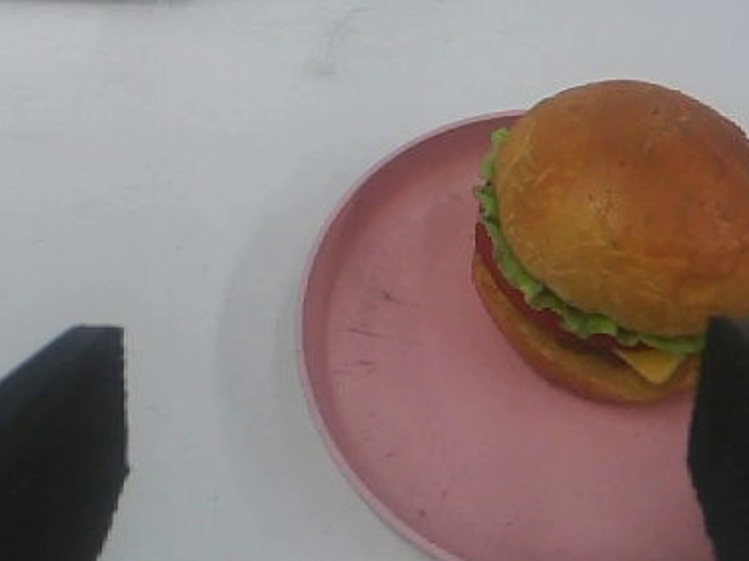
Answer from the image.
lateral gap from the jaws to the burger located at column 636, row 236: Right 7.5 cm.
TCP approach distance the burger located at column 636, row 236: 18.3 cm.
